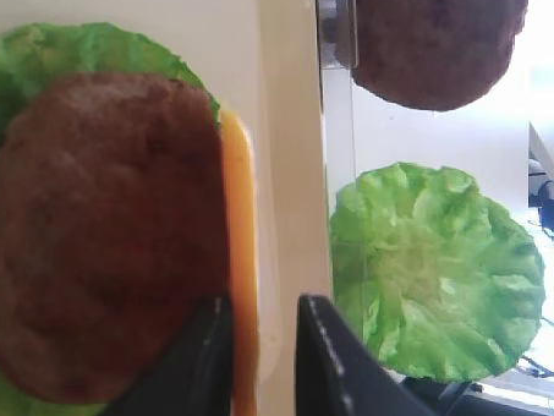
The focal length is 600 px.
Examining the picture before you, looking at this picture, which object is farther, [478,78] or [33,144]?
[478,78]

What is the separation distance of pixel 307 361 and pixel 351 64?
208 mm

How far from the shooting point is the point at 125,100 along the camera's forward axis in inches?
6.07

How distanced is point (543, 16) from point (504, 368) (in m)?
0.801

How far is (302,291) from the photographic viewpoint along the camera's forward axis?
0.290 meters

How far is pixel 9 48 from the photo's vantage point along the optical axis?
149 millimetres

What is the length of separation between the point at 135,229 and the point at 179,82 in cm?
4.5

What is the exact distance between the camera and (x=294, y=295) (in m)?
0.293

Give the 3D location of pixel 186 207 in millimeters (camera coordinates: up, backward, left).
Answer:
(0, -177, 27)

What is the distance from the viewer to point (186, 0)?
0.227 metres

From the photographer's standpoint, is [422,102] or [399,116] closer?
[422,102]

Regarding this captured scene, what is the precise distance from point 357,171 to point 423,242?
0.214ft

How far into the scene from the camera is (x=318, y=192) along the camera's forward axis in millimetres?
275

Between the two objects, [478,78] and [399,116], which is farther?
[399,116]

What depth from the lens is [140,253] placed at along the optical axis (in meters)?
0.162

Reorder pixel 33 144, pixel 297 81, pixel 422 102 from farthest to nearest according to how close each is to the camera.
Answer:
pixel 422 102 → pixel 297 81 → pixel 33 144

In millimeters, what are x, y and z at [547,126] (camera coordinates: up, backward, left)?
(137, -1018, -453)

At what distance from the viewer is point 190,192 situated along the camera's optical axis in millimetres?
178

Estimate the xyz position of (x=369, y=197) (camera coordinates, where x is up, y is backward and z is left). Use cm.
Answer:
(0.6, -31.7, -4.9)

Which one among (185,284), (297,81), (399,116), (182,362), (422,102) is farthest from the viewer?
(399,116)

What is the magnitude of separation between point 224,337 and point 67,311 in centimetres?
6.0

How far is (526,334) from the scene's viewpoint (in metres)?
0.300

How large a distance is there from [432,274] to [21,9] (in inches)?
9.08
